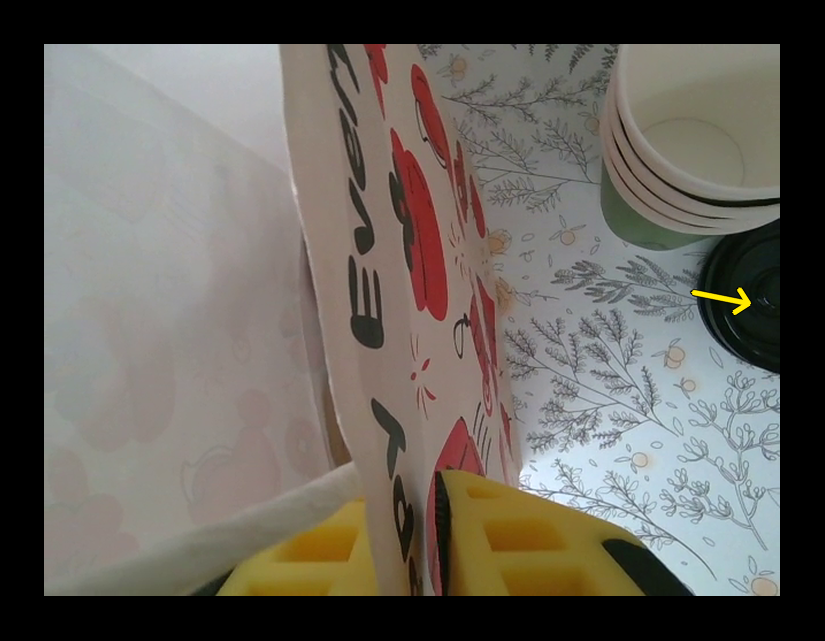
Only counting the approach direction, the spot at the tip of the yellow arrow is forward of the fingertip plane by 15.9 centimetres.
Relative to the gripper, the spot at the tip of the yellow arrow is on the right.
